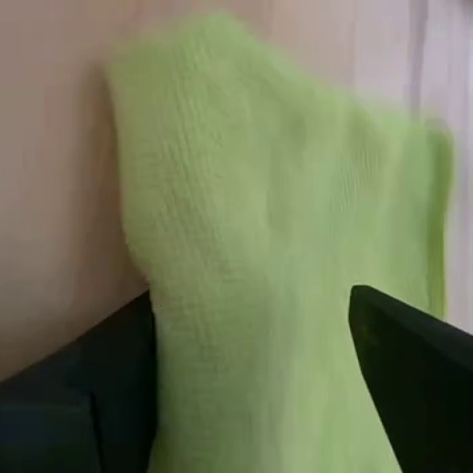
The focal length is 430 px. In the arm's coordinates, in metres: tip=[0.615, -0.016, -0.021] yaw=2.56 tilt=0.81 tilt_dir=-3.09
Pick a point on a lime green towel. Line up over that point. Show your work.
Lime green towel: at (287, 179)
Spot straight below the gripper: (254, 309)
Offset right in the picture ≈ 0.021 m
Offset up in the picture ≈ 0.038 m
Picture right, in the arm's axes = (cos(yaw), sin(yaw)) = (cos(2.56), sin(2.56)) = (-0.836, 0.549)
Picture up, in the arm's axes = (-sin(yaw), cos(yaw)) = (-0.549, -0.836)
Move = offset right * picture right + offset up * picture up = 0.021 * (-0.836, 0.549) + 0.038 * (-0.549, -0.836) = (-0.038, -0.020) m
Goal = tip + move = (0.615, -0.016) + (-0.038, -0.020) = (0.577, -0.036) m
Length of the move = sqrt((-0.038)^2 + (-0.020)^2) = 0.043 m
Lined up to begin with (within 0.02 m)? 0.043 >= 0.02, so no
